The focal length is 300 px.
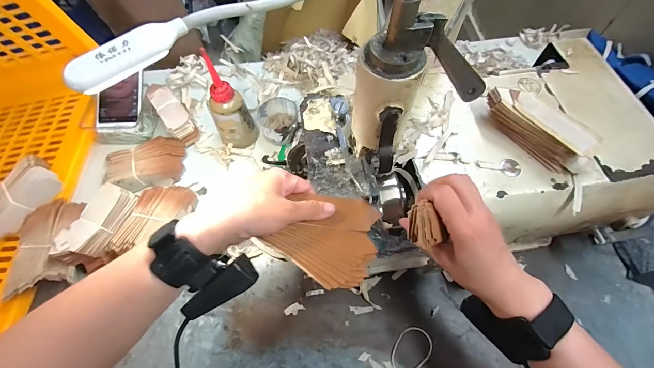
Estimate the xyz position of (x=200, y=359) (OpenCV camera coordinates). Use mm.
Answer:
(-168, 233, 393)

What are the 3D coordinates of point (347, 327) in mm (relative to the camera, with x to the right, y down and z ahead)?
(28, 197, 410)

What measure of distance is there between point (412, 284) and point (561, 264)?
0.222m

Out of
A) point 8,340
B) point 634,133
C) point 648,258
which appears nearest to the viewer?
point 8,340

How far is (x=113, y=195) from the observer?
1.379 feet

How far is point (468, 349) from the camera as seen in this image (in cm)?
39.2

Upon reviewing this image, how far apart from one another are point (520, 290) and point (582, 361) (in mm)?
63

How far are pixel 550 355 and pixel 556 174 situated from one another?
0.205 meters

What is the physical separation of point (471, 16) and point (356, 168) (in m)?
0.967

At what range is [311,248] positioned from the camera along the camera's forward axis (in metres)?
0.289

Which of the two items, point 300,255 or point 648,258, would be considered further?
point 648,258

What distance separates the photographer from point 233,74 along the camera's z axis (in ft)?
2.000

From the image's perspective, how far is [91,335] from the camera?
0.731ft

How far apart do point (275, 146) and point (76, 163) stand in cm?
33.5

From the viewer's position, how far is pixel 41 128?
54.8 cm

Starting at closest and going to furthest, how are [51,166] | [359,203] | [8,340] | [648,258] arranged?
[8,340] < [359,203] < [648,258] < [51,166]

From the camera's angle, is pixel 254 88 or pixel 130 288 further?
pixel 254 88

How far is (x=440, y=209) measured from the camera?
0.273 metres

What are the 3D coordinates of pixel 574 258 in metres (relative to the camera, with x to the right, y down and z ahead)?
(0.363, 0.110, 0.437)

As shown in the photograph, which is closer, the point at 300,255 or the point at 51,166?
the point at 300,255

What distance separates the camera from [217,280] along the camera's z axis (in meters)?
0.272

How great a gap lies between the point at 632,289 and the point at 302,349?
0.462 meters

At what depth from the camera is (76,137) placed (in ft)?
1.687
